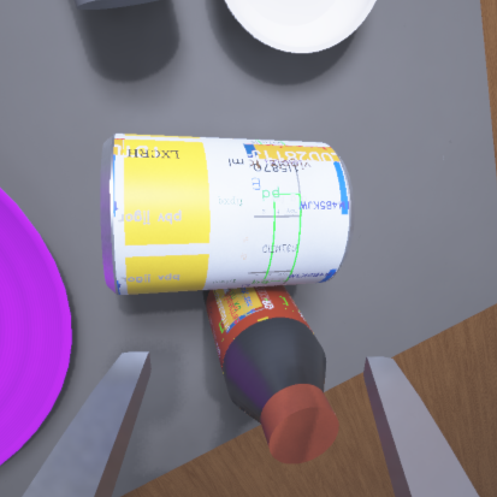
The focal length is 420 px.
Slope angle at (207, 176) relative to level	45°
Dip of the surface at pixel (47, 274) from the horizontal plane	26°
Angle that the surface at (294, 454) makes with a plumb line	90°
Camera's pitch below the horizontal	62°
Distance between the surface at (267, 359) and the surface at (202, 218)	2.7 inches
